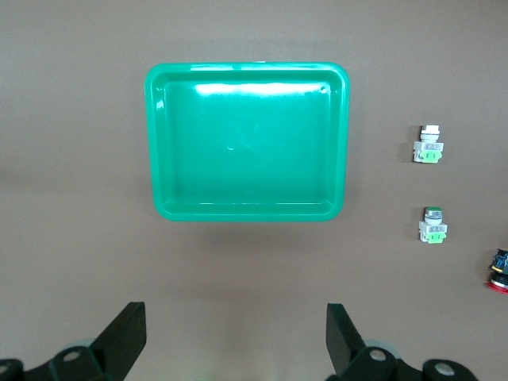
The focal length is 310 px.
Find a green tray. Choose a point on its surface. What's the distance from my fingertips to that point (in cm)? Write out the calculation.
Where the fingertips would meet: at (237, 310), depth: about 16.4 cm
Green tray: at (245, 67), depth: about 48.9 cm
Forward = object depth - fingertip depth = 48.9 - 16.4 = 32.5 cm
Right of the fingertips: about -0.7 cm
Down from the fingertips: about -26.3 cm
Straight-line distance = sqrt(forward^2 + right^2 + down^2) = sqrt(32.5^2 + (-0.7)^2 + (-26.3)^2) = 41.8 cm
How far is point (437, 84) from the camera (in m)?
0.515
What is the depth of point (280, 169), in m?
0.553
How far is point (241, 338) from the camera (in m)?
0.641
